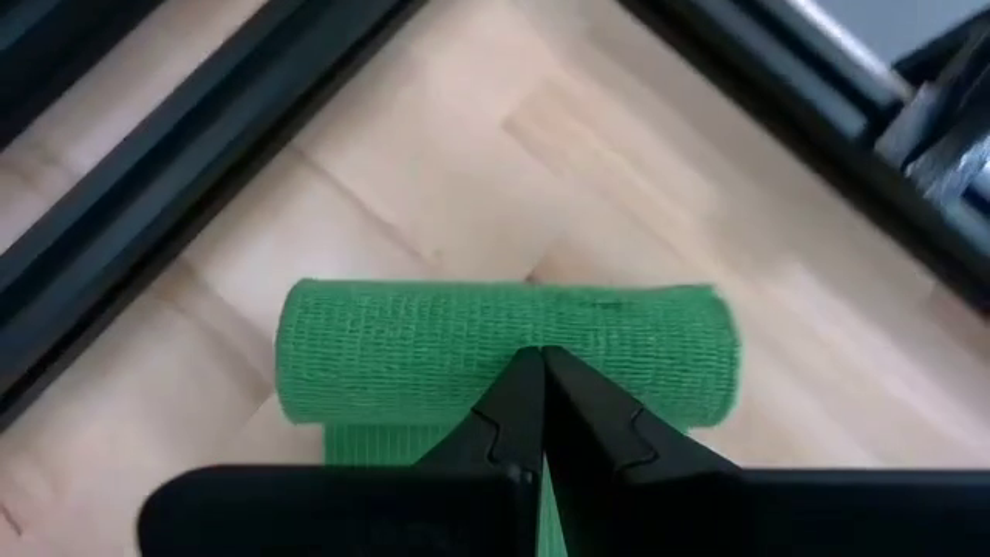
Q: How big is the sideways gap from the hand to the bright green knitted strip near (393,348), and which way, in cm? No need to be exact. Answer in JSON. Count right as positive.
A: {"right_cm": -3}
